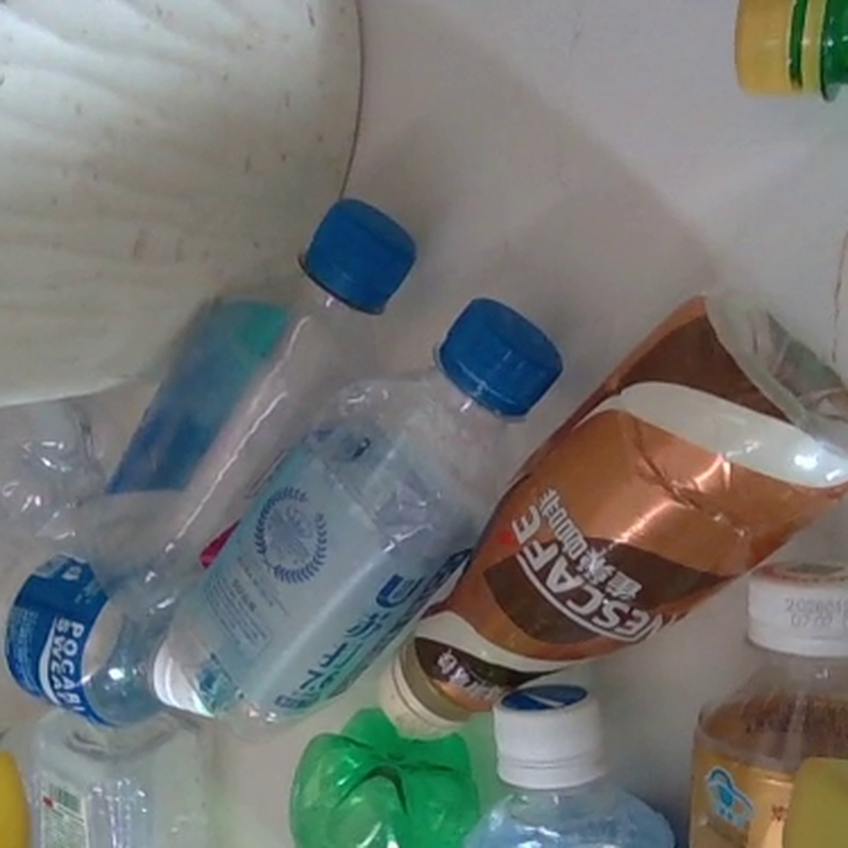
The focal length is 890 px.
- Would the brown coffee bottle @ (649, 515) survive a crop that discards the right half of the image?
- No.
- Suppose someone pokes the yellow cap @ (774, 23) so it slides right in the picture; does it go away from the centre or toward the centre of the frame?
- Away from the centre.
